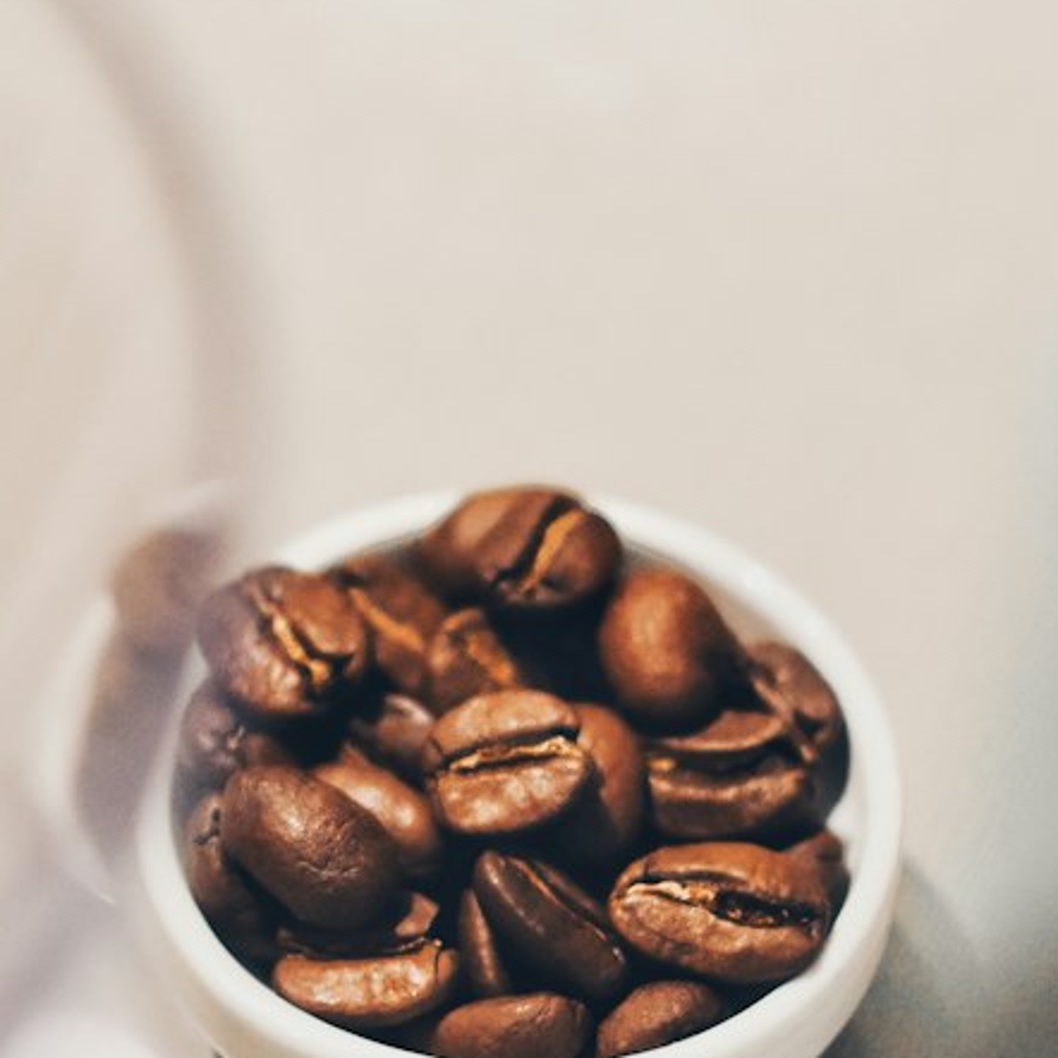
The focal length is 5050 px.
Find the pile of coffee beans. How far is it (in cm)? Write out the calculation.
Location: (508, 791)
Endpoints: (185, 733), (838, 848)
Span in the image = sqrt((838 - 185)^2 + (848 - 733)^2) = 663 px
Real span: about 3.7 cm
Depth = focal length * real span / span in the image = 5050 * 3.7 / 663 = 28.2 cm
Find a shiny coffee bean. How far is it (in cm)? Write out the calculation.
Location: (724, 913)
Endpoints: (611, 903), (827, 920)
Span in the image = sqrt((827 - 611)^2 + (920 - 903)^2) = 217 px
Real span: about 1.2 cm
Depth = focal length * real span / span in the image = 5050 * 1.2 / 217 = 27.9 cm
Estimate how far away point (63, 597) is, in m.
0.236
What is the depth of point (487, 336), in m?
0.352
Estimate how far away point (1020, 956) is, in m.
0.299
